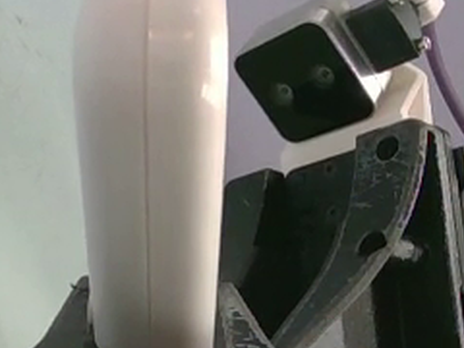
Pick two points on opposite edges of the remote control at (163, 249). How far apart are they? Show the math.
Actual span ≈ 1.6 cm
Edges: (87, 249), (217, 249)
Span in pixels = 217 − 87 = 130 px
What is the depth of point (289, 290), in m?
0.246
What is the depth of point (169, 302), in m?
0.097
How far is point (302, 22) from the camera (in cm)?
25.6
